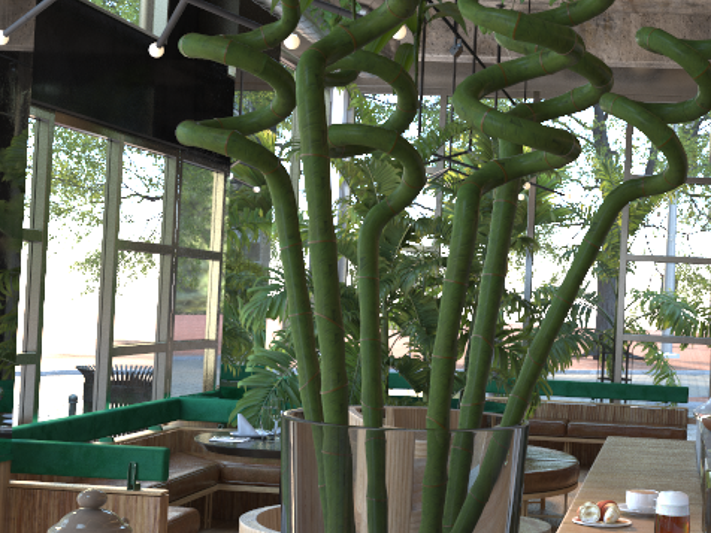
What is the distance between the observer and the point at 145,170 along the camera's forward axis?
9488mm

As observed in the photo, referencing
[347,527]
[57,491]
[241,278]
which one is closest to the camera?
[347,527]

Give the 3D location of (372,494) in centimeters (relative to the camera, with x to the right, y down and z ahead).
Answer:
(1, 17, 100)

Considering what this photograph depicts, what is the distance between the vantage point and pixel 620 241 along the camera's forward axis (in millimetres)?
13314

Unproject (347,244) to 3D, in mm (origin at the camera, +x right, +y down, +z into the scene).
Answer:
(-52, -165, 9920)

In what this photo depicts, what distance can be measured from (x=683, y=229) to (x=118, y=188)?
6.41 metres

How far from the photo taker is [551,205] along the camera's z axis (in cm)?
1349

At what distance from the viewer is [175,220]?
9.90 metres

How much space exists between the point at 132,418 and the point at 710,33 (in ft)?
21.9

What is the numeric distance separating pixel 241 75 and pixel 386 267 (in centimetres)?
176

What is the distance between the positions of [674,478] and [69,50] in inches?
189

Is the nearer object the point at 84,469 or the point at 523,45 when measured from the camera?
the point at 523,45

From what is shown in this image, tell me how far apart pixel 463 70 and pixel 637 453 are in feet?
28.8

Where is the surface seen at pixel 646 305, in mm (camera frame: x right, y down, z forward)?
(2940, 395, 13234)

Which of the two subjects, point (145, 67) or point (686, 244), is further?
point (686, 244)

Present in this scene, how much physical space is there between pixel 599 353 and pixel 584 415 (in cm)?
67

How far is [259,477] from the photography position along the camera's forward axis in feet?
29.8

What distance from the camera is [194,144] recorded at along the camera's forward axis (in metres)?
1.13

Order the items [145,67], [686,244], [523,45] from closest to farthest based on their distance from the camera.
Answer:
1. [523,45]
2. [145,67]
3. [686,244]

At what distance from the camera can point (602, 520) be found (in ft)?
11.9

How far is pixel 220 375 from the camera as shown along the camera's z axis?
981 cm

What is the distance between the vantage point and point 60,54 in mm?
7888

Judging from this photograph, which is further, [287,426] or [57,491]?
[57,491]
